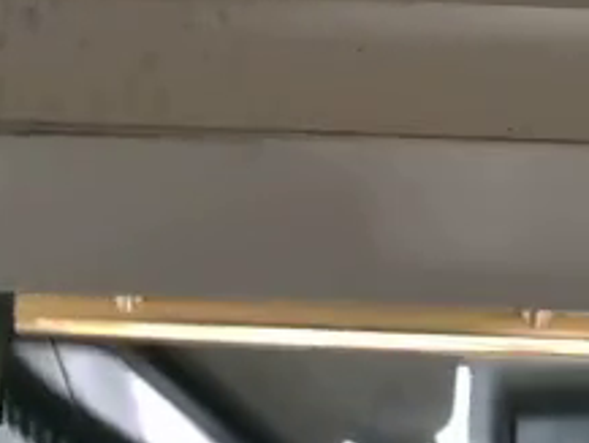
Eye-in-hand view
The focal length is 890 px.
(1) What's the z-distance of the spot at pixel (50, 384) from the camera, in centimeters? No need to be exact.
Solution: 42 centimeters.
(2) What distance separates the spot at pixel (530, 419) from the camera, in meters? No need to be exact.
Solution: 0.69 meters.
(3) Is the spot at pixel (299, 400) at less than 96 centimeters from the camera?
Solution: Yes.
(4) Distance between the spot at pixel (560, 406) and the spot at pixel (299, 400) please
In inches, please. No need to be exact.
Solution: 8 inches.
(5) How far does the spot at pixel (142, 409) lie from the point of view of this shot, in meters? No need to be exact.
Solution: 0.43 meters.
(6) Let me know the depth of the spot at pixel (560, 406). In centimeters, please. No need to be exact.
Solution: 70 centimeters.
